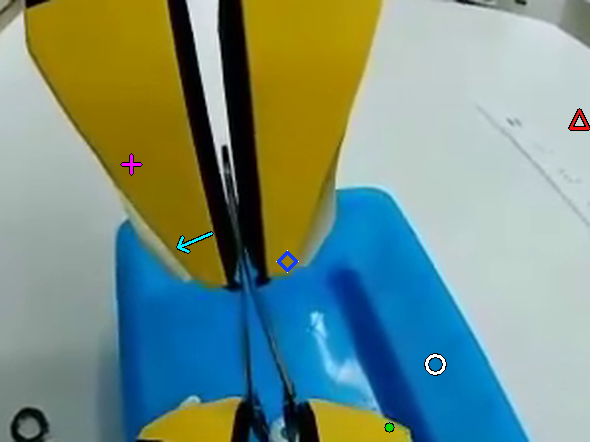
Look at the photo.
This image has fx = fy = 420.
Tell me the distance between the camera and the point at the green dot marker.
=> About 87 mm
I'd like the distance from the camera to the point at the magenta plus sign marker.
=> About 53 mm
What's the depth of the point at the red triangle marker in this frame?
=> About 413 mm
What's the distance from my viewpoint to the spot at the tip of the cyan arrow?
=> About 59 mm
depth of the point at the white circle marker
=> About 153 mm
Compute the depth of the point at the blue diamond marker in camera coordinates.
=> About 64 mm
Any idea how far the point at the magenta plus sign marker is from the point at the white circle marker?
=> About 143 mm
